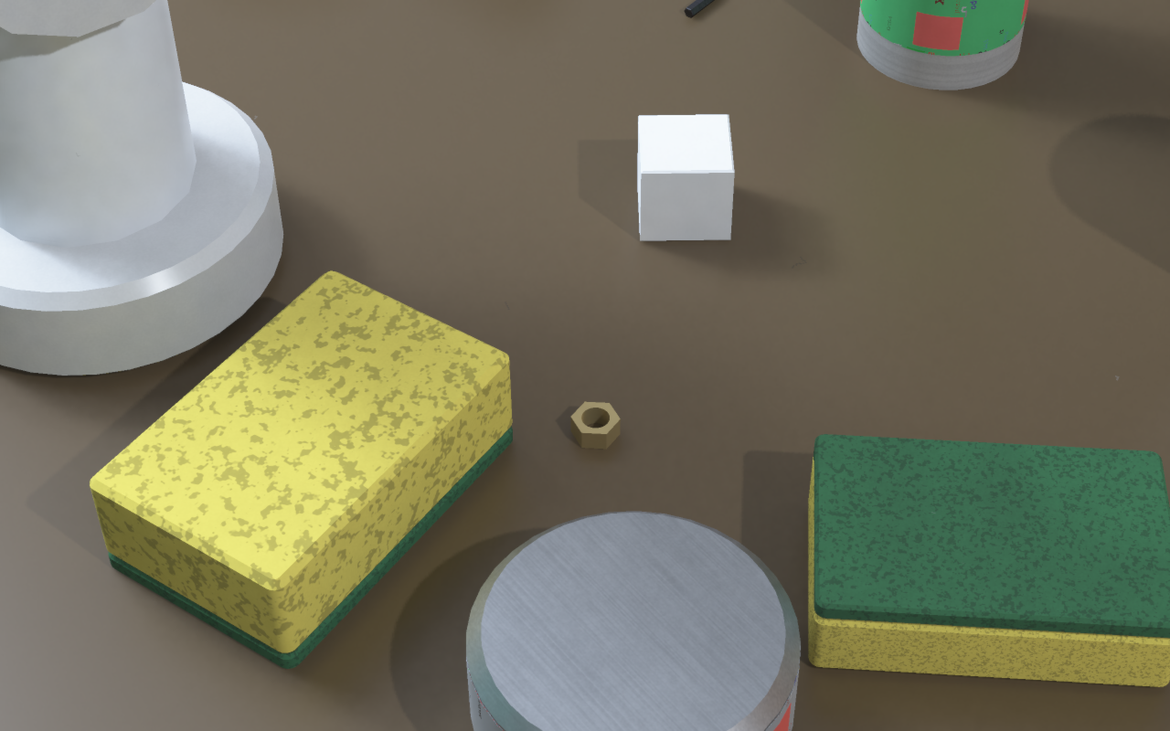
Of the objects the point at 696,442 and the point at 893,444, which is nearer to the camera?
the point at 893,444

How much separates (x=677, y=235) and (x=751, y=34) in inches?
4.73

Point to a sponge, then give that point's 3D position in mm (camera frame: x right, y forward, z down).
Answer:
(989, 560), at (107, 538, 52)

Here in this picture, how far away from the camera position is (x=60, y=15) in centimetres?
54.3

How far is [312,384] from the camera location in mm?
574

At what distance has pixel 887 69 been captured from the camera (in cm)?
73.3

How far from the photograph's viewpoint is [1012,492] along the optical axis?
0.555 metres

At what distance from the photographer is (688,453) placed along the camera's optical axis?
60.4 centimetres

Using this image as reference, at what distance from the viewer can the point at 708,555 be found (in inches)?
20.89

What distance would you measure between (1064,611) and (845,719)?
6.3 centimetres

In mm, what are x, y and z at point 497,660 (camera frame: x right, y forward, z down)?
(-22, 507, 73)

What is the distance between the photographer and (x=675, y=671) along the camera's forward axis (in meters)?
0.504

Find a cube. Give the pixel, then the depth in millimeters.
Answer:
(685, 177), 652 millimeters

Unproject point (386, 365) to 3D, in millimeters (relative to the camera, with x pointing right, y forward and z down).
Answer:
(-57, 579, 0)

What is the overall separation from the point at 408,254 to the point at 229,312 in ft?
0.213

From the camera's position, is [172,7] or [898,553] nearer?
[898,553]

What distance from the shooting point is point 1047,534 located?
1.785 feet

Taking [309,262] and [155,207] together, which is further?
[309,262]
